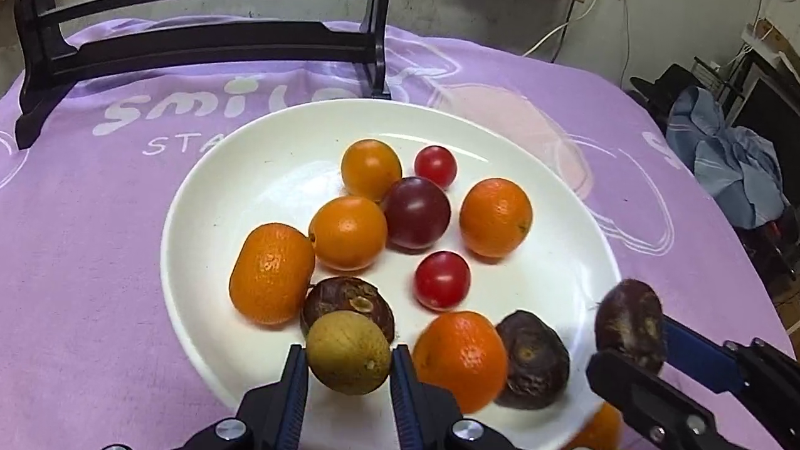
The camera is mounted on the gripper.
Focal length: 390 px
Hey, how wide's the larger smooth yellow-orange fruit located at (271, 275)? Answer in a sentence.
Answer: That'd be about 32 millimeters.
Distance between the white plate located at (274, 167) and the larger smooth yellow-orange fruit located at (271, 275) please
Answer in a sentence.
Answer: The distance is about 111 millimeters.
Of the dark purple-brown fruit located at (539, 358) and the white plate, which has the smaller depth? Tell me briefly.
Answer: Looks like the dark purple-brown fruit.
